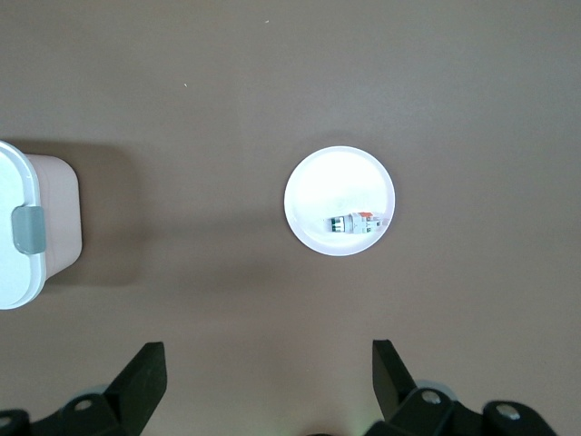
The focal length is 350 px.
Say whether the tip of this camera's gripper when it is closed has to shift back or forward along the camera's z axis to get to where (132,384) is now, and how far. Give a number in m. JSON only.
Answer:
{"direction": "back", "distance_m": 0.046}

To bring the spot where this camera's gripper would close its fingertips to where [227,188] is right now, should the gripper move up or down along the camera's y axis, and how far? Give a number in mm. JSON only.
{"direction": "up", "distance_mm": 113}

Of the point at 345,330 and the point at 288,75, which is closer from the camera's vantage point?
the point at 288,75

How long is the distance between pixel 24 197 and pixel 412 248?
0.59 m

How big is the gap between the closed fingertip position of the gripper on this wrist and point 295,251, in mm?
460

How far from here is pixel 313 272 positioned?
24.74 inches

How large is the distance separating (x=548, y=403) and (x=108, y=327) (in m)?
0.84

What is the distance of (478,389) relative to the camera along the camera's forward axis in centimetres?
65.7

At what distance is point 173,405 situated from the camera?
68.1 centimetres

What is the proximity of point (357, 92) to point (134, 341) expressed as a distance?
1.980ft

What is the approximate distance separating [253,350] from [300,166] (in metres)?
0.35

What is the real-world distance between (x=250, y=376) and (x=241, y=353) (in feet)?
0.16

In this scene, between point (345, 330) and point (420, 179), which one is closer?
point (420, 179)

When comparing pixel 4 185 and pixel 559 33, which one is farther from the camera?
pixel 559 33

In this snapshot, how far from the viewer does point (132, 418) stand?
11.9cm

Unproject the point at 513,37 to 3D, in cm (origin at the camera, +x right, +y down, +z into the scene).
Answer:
(35.3, -29.0, 55.5)

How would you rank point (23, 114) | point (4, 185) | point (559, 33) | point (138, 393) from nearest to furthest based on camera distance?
point (138, 393), point (4, 185), point (559, 33), point (23, 114)

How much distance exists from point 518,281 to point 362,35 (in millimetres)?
502

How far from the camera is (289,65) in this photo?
572 millimetres

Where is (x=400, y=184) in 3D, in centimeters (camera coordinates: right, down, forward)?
(18.5, -5.9, 59.9)

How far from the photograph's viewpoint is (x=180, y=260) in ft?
2.07

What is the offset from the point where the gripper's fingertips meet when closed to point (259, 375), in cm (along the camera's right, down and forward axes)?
(-5.2, 23.7, 50.1)

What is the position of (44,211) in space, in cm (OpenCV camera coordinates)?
(-35.2, -1.2, 49.3)

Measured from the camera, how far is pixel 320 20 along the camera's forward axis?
0.56m

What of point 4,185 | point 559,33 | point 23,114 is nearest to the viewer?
point 4,185

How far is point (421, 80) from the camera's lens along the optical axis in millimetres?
570

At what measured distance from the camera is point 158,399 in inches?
5.54
